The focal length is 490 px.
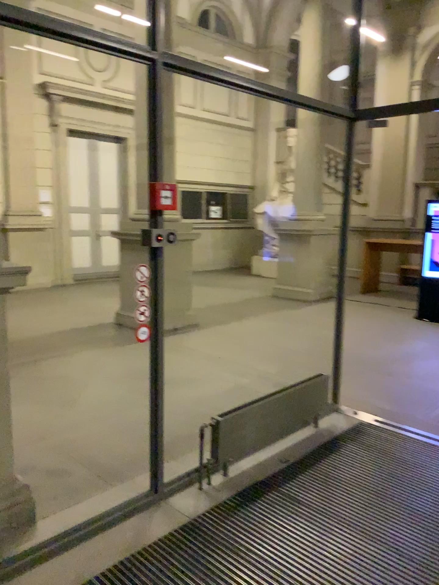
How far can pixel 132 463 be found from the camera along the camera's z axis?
3043 millimetres

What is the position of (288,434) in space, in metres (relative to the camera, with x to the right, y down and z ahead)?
(0.49, 1.05, 3.44)

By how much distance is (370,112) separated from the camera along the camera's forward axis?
362 centimetres

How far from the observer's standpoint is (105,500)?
2.61 metres

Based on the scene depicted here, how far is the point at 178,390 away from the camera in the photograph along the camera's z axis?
4309mm

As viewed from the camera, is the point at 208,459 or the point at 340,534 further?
the point at 208,459

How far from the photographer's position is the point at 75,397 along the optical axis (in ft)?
13.5

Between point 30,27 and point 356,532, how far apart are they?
8.99ft

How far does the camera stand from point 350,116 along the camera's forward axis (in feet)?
11.9

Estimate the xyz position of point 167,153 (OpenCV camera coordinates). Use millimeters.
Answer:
(-265, -683, 2492)

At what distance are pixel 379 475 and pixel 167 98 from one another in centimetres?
252

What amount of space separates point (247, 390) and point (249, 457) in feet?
4.83

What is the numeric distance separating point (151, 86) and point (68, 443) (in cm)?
232

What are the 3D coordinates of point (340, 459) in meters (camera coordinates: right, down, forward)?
(0.80, 1.14, 3.18)

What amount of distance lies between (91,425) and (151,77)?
2.46m

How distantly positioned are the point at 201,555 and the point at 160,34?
249 centimetres

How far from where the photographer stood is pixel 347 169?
3734 millimetres

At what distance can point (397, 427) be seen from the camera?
368 cm

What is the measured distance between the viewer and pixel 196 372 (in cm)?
477

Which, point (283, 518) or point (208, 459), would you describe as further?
point (208, 459)
